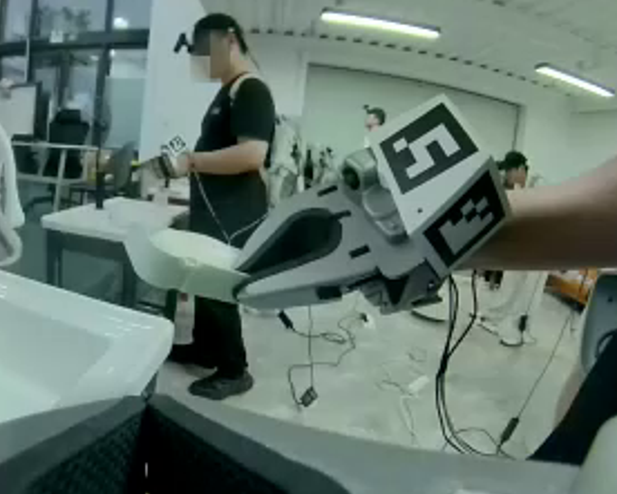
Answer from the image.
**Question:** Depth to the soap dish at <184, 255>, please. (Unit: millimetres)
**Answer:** about 235 millimetres

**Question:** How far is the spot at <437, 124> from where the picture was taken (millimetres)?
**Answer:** about 228 millimetres

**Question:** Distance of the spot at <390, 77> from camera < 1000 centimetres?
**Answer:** yes

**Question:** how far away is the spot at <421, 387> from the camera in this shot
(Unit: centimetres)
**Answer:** about 203.8 centimetres

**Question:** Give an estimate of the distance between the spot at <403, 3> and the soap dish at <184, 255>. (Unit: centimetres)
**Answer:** about 409.7 centimetres

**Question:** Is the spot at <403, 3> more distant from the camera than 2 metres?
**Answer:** yes

